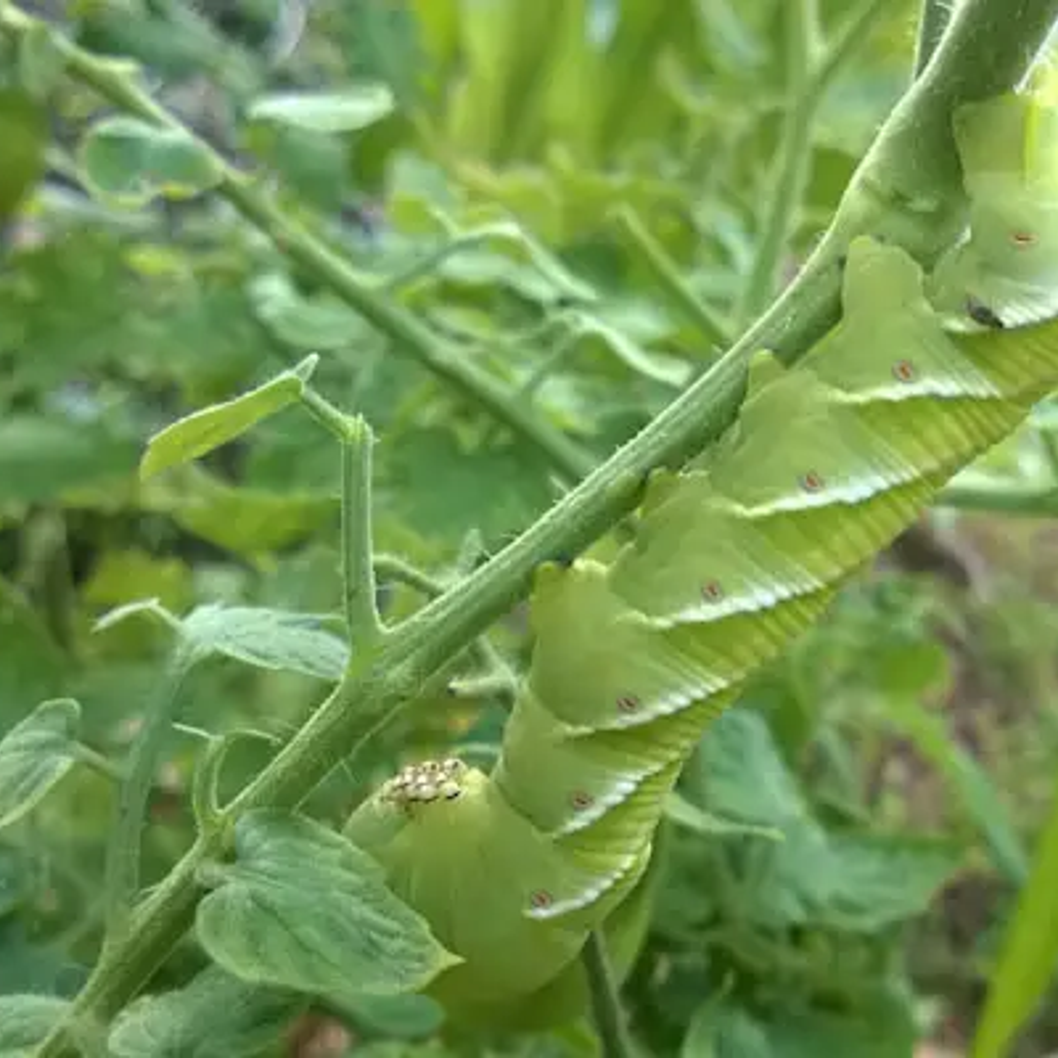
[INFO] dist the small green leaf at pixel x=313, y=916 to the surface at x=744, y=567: 4.8 cm
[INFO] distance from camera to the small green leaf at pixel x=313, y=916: 14.6 cm
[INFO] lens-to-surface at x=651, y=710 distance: 17.5 cm
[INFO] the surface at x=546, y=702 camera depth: 17.7 cm
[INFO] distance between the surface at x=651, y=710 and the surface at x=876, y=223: 4.4 cm
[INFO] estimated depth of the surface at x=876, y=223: 16.5 cm
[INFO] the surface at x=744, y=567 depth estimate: 17.4 cm
